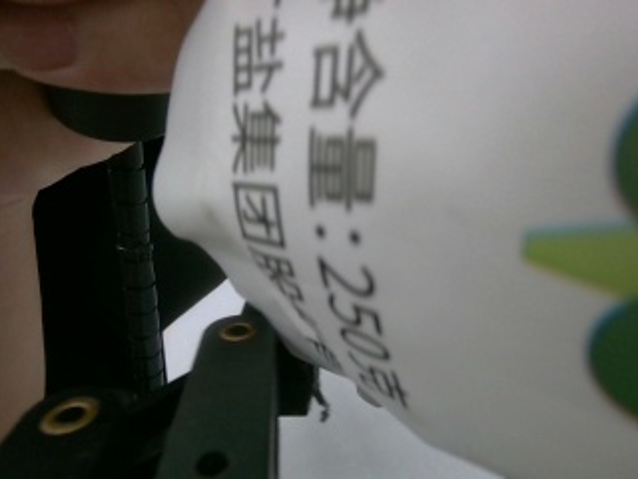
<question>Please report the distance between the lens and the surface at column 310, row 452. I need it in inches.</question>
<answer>Roughly 8.2 inches from the viewpoint.</answer>
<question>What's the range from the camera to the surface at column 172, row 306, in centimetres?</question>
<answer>38.5 centimetres from the camera.</answer>
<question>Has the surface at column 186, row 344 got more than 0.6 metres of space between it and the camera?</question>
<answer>no</answer>
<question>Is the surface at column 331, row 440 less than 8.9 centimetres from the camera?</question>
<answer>no</answer>
